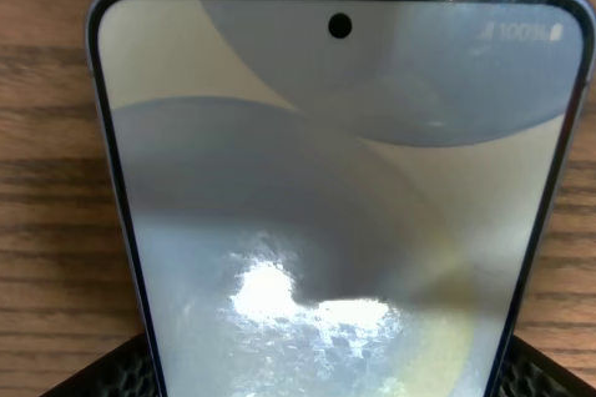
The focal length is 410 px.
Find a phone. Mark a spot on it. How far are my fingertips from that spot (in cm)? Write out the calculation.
Where the fingertips would meet: at (311, 357), depth ≈ 9.5 cm
Phone: at (337, 121), depth ≈ 6.1 cm
Ahead = object depth - fingertip depth = 6.1 - 9.5 = -3.4 cm
Right of the fingertips ≈ 0.4 cm
Down from the fingertips ≈ -4.8 cm
Distance = sqrt(ahead^2 + right^2 + down^2) = sqrt((-3.4)^2 + 0.4^2 + (-4.8)^2) = 5.9 cm
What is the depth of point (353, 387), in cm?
8.6
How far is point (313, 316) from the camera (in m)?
0.077
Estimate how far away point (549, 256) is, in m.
0.084
